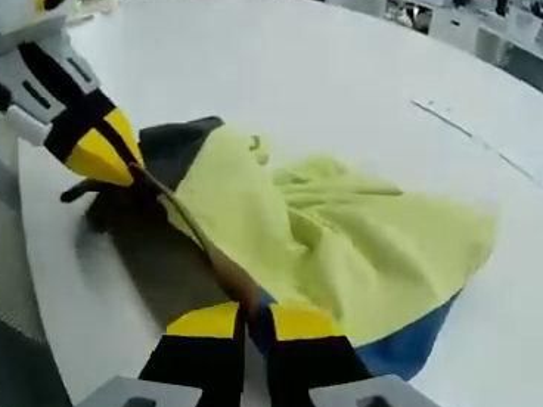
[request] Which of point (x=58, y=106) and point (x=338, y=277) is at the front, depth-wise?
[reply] point (x=58, y=106)
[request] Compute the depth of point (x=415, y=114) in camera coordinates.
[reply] about 44.4 cm
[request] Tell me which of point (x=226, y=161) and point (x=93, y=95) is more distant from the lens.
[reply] point (x=226, y=161)
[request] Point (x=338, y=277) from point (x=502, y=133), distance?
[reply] about 45.7 cm
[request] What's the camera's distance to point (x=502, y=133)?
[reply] about 43.1 cm
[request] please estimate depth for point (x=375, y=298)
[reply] about 20.5 cm
